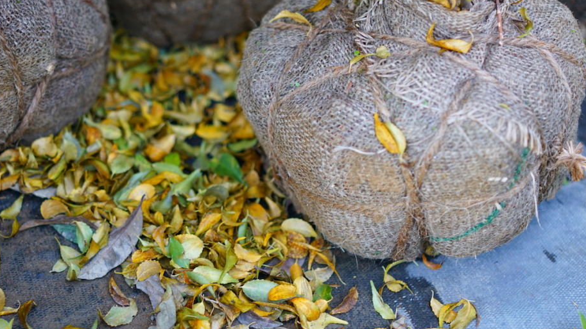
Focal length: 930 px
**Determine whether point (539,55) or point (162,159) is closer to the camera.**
Point (539,55).

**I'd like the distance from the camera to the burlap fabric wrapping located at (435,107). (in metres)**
1.13 m.

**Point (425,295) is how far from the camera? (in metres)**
1.25 m.

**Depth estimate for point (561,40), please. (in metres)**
1.21 m.

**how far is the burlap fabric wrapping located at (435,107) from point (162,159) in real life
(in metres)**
0.49 m.

